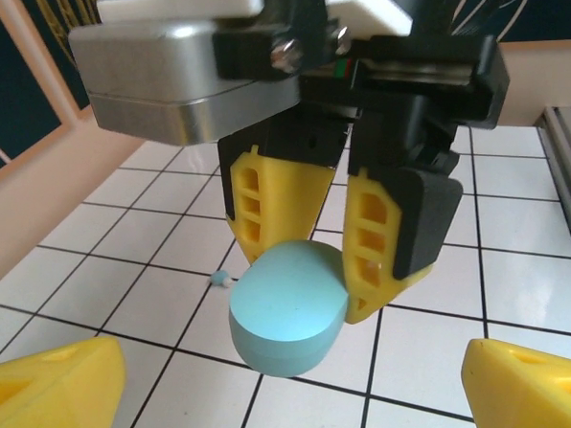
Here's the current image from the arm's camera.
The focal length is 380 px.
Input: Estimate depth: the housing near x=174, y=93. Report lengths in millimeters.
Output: 75 millimeters
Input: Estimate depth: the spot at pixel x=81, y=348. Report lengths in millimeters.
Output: 81 millimeters
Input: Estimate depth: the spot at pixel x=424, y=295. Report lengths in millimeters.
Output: 401 millimeters
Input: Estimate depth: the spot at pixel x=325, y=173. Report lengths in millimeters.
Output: 177 millimeters
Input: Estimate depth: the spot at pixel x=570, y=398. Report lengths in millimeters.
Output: 61 millimeters
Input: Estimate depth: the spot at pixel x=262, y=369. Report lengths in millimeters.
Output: 132 millimeters
